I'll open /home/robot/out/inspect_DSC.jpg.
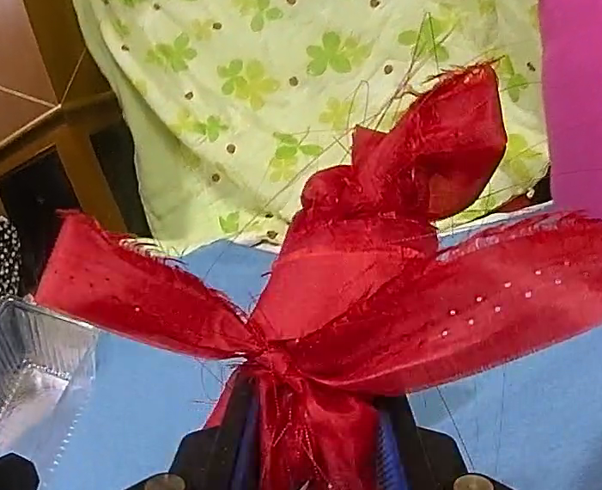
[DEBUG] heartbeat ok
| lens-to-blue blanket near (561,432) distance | 33.8 cm |
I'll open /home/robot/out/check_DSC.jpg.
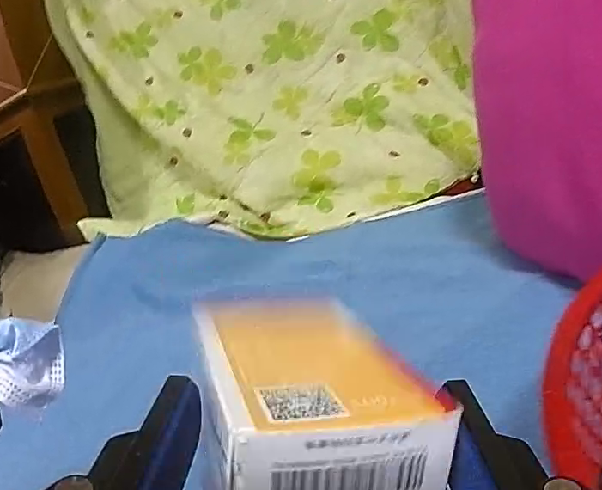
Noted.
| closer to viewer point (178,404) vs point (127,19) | point (178,404) |
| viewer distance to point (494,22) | 45.1 cm |
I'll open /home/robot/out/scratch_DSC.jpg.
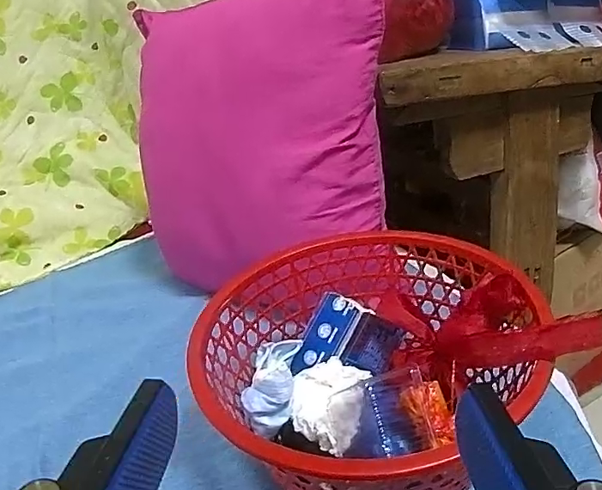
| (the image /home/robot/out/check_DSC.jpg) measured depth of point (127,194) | 126.9 cm |
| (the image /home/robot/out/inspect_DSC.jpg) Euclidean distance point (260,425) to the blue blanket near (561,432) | 32.4 cm |
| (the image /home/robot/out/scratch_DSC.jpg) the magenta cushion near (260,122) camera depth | 49.2 cm |
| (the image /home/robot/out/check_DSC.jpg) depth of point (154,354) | 64.6 cm |
